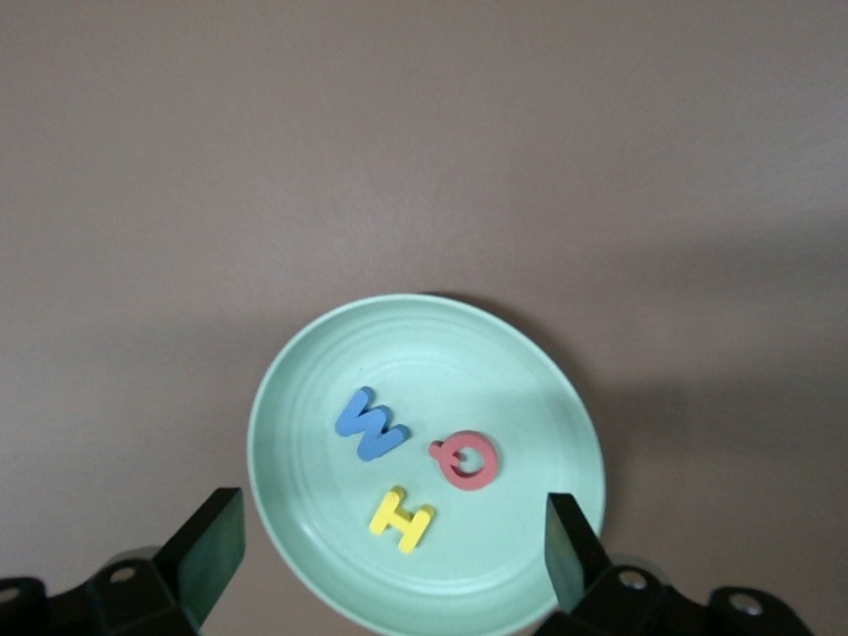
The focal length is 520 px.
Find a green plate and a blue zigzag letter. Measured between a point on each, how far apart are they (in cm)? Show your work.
Green plate: at (452, 370), depth ≈ 28.4 cm
Blue zigzag letter: at (354, 420), depth ≈ 30.1 cm
Gap across the image ≈ 6.4 cm
Depth gap = 30.1 - 28.4 = 1.7 cm
Total distance = √(gap across the image² + depth gap²) = √(6.4² + 1.7²) = 6.6 cm
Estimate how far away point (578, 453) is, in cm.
26.1
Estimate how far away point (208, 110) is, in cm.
30.7
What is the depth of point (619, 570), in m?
0.11
